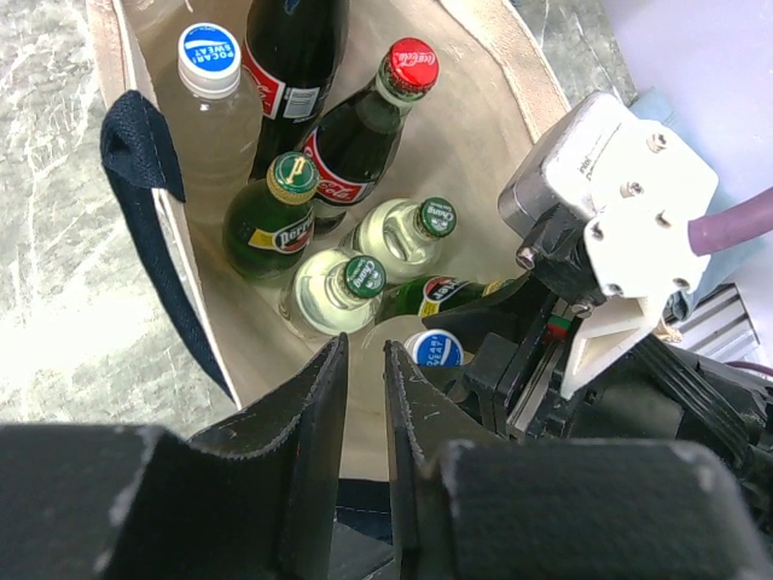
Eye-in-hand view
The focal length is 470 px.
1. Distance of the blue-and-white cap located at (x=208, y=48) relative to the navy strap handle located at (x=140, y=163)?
9.2 centimetres
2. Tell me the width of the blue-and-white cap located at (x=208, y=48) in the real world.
3.0 centimetres
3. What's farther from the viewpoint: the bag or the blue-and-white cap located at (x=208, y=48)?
the bag
